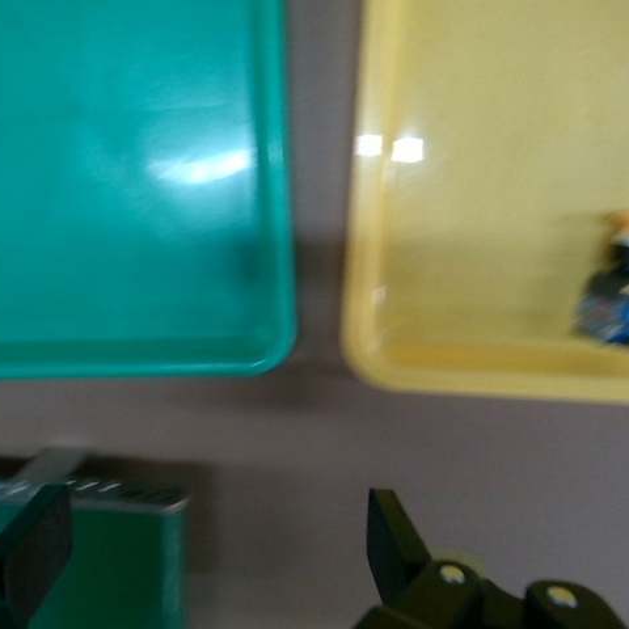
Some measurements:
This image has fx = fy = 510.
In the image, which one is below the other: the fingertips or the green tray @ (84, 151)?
the fingertips
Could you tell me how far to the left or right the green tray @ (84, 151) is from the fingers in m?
left: 0.099 metres
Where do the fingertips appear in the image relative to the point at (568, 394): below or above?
below
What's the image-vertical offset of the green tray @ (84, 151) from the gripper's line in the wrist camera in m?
up: 0.147 metres
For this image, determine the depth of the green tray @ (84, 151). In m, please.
approx. 0.326 metres
